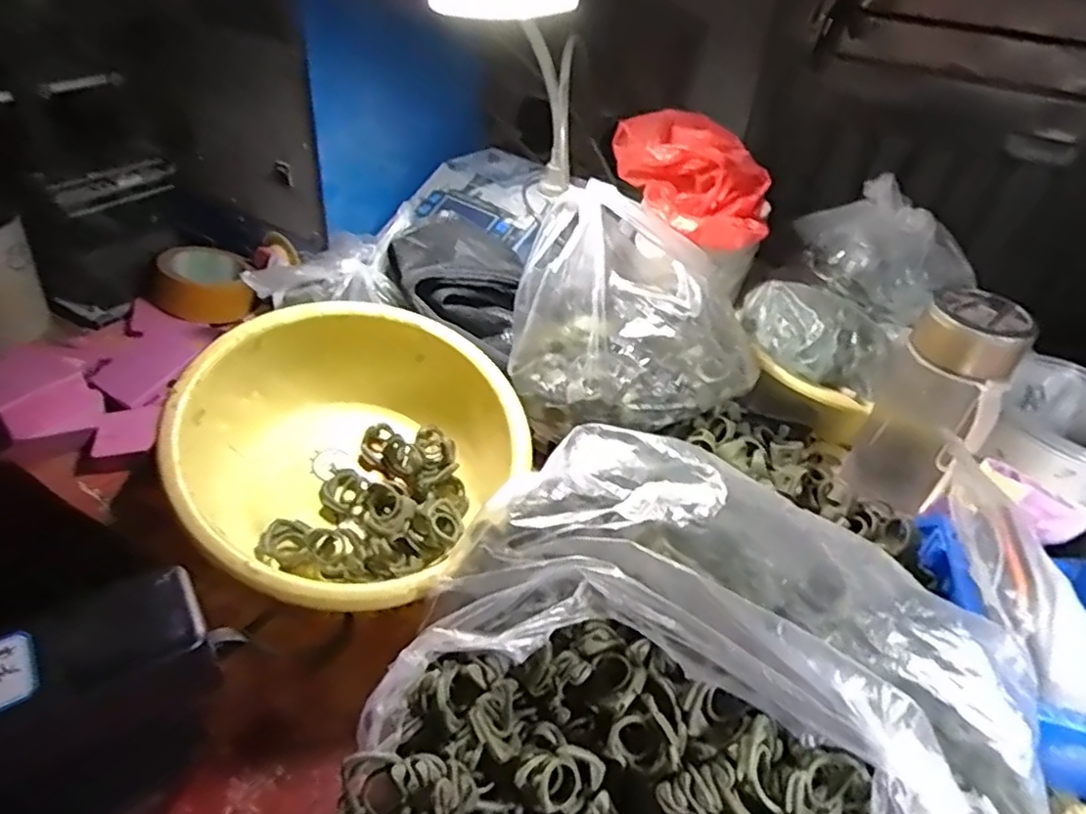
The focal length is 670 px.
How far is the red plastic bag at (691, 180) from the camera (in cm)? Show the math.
Edge pixels: (618, 122), (767, 235)
Actual size ≈ 17.0 cm
Apparent size = √((767 - 618)² + (235 - 122)²) = 187 px
Depth = focal length × actual size / apparent size = 670 × 17.0 / 187 = 60.9 cm
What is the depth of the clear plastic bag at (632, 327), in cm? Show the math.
Edge pixels: (607, 183), (607, 424)
Actual size ≈ 19.1 cm
Apparent size = 424 - 183 = 241 px
Depth = focal length × actual size / apparent size = 670 × 19.1 / 241 = 53.1 cm
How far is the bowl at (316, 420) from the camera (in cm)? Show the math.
Edge pixels: (156, 457), (532, 457)
Actual size ≈ 25.8 cm
Apparent size = 532 - 156 = 376 px
Depth = focal length × actual size / apparent size = 670 × 25.8 / 376 = 46.0 cm
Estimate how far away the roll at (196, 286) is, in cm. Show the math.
Edge pixels: (149, 293), (254, 293)
Actual size ≈ 11.5 cm
Apparent size = 254 - 149 = 105 px
Depth = focal length × actual size / apparent size = 670 × 11.5 / 105 = 73.4 cm
